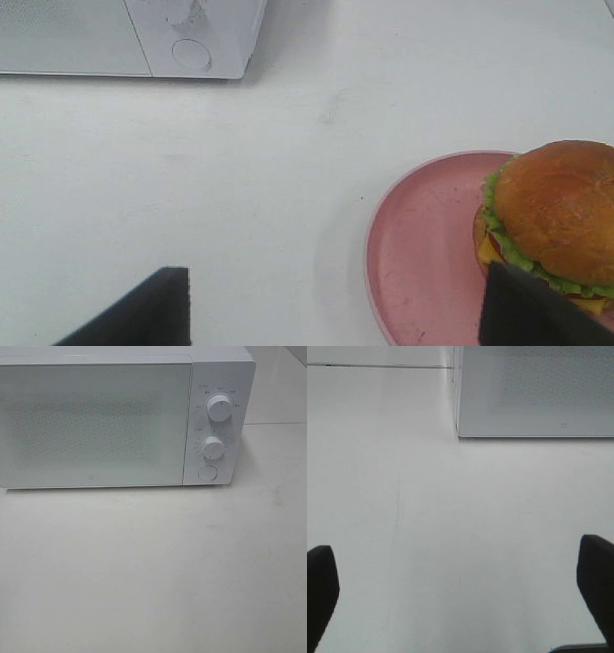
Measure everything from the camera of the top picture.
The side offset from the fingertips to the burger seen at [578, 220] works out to 15 centimeters to the right.
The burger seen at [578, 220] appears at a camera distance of 31 centimeters.
